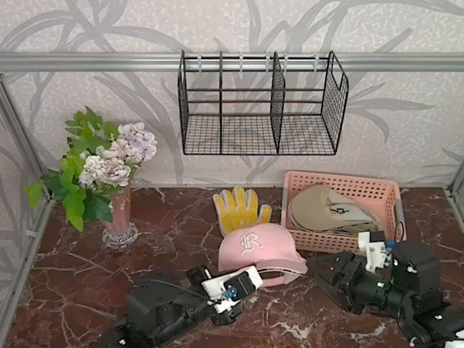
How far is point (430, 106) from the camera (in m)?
1.083
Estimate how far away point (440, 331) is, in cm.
58.9
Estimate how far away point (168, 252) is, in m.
1.089
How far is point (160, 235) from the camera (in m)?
1.127
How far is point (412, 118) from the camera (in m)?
1.111
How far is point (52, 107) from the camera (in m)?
1.067
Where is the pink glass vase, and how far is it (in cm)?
(120, 234), 108.6 cm
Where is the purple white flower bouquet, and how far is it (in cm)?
(102, 159), 85.2 cm
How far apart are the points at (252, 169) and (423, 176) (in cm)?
50.3
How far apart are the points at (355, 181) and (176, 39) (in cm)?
57.6
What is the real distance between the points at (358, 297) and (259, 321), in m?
0.309
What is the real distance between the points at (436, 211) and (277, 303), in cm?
54.4
